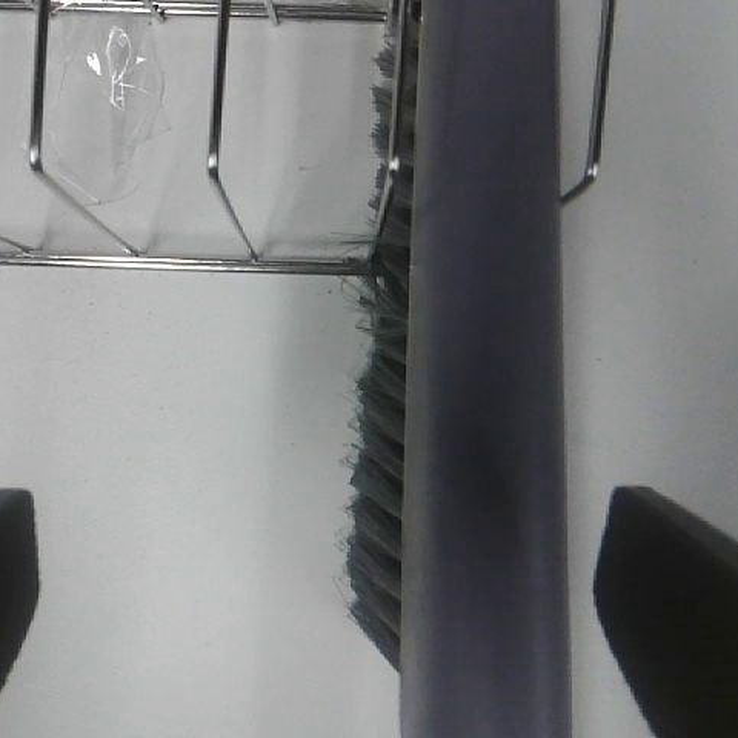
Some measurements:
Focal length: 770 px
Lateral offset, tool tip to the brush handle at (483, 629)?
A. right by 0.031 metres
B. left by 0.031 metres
A
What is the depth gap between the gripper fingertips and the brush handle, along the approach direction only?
0.015 metres
